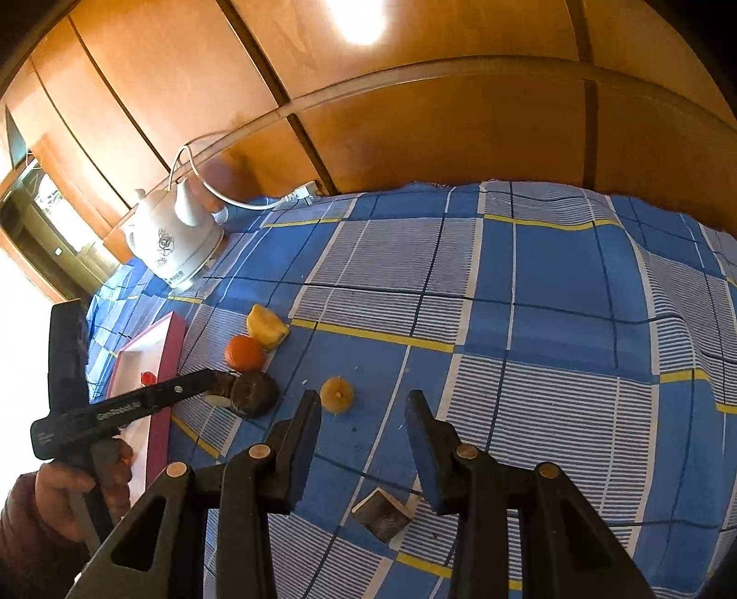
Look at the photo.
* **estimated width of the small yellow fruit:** 27 millimetres.
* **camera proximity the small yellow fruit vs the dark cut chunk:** The dark cut chunk.
